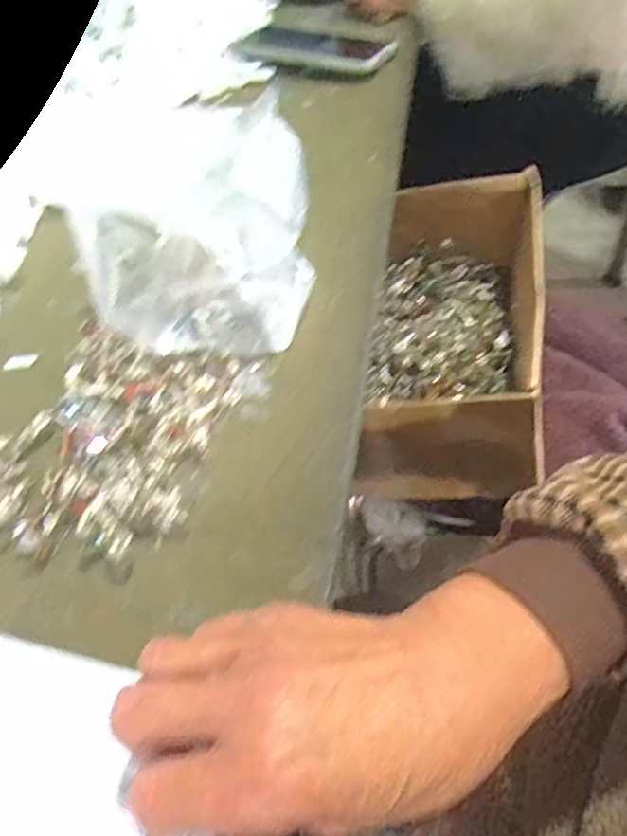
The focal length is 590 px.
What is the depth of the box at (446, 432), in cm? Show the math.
Edges: (449, 182), (449, 498)
Real size ≈ 29.3 cm
Apparent size = 498 - 182 = 316 px
Distance from the camera = focal length * real size / apparent size = 590 * 29.3 / 316 = 54.7 cm
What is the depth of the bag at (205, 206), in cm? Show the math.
Edges: (270, 87), (268, 354)
Real size ≈ 17.0 cm
Apparent size = sqrt((270 - 268)^2 + (354 - 87)^2) = 267 px
Distance from the camera = focal length * real size / apparent size = 590 * 17.0 / 267 = 37.6 cm
